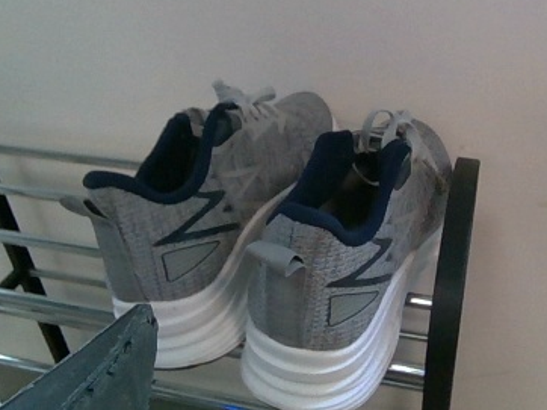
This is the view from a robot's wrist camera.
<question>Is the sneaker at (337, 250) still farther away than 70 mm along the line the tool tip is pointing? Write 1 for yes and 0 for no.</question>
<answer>1</answer>
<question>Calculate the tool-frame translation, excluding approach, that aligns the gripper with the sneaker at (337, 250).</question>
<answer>Move the gripper 0.7 in left and 4.0 in down.</answer>
